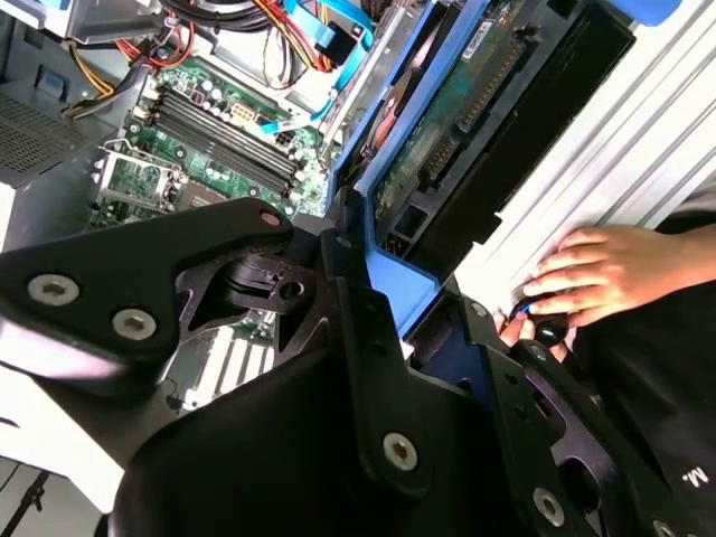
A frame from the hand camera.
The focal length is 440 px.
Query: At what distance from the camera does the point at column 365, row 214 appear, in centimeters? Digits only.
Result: 14.4
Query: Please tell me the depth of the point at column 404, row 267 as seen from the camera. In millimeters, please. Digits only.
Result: 128
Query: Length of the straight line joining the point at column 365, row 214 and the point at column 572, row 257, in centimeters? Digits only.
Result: 39.2
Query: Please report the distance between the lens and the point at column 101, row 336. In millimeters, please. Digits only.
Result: 63
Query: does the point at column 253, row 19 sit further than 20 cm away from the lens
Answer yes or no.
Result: yes
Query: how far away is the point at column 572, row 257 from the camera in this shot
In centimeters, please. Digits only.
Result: 46.6
